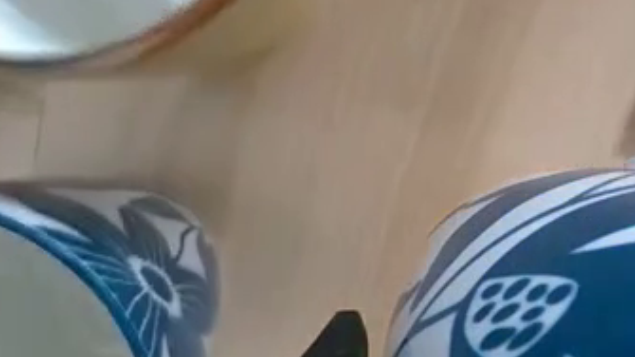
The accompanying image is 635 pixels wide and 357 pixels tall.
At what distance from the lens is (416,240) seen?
0.218 meters

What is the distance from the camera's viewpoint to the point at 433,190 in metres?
0.216

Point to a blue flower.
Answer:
(163, 285)

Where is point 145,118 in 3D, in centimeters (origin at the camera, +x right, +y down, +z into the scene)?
(-5.9, -2.0, 21.7)

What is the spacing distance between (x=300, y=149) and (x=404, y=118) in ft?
0.123

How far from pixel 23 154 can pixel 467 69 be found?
18.8cm

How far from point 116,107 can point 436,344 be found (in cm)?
17.2

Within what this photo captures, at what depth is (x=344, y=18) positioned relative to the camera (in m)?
0.211

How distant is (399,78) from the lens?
0.697 feet

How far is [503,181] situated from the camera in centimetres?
21.4

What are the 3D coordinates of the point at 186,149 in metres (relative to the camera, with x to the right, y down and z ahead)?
(-0.045, -0.010, 0.217)

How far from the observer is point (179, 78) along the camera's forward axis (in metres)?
0.215

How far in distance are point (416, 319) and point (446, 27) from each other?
0.145 metres

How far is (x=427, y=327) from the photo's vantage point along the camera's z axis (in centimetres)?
8.0

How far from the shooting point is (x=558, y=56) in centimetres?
20.9
